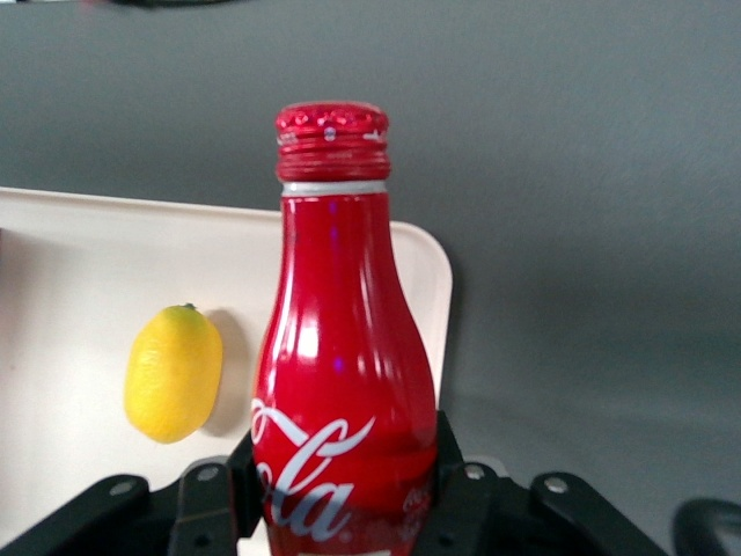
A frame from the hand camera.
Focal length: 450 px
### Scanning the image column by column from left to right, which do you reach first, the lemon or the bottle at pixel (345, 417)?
the lemon

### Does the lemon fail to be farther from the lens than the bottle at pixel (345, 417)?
no

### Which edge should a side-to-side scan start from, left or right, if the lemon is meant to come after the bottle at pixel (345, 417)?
right

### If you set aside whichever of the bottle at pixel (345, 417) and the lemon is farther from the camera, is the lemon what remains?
no

